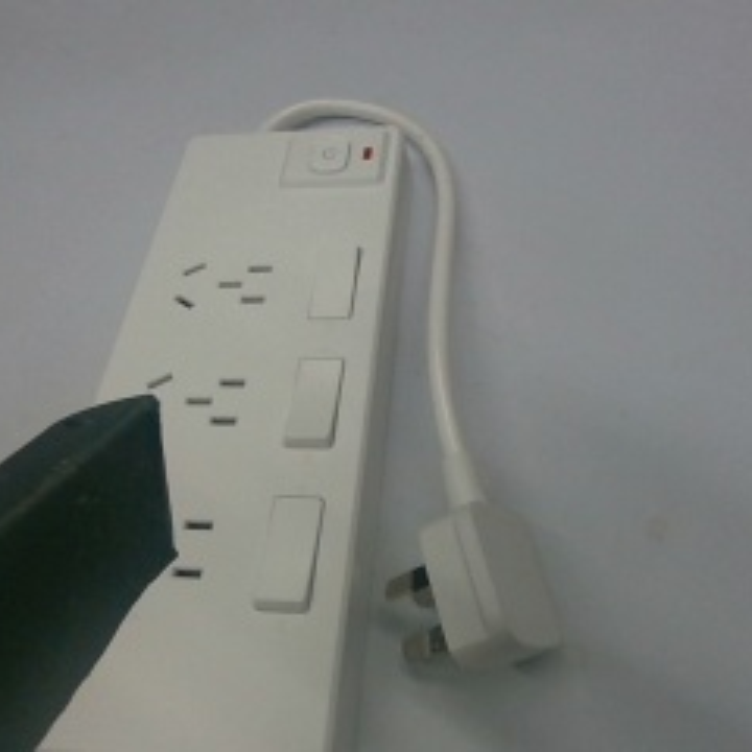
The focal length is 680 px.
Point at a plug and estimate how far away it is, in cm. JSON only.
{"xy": [477, 581], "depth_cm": 15.5}
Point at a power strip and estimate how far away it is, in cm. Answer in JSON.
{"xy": [255, 333], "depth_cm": 21.3}
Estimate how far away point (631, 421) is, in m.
0.210
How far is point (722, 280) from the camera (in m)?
0.234
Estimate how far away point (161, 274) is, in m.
0.232
